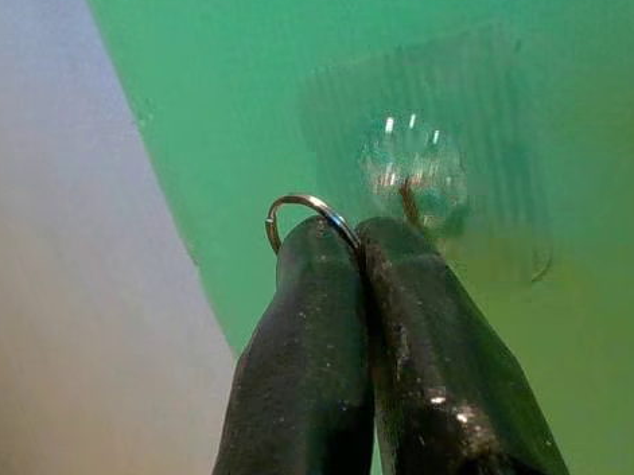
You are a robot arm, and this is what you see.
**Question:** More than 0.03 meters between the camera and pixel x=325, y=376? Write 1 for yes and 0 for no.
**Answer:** 1

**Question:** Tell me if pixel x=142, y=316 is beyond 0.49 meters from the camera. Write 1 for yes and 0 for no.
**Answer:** 0

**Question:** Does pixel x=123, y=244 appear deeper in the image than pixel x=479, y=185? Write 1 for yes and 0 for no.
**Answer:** 1

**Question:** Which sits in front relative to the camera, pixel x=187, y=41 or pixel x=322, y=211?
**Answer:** Closer: pixel x=322, y=211

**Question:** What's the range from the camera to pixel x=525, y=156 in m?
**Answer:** About 0.102 meters.

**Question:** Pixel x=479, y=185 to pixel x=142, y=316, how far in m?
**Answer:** Just about 0.188 meters.

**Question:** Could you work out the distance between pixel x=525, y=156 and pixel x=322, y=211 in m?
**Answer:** roughly 0.041 meters

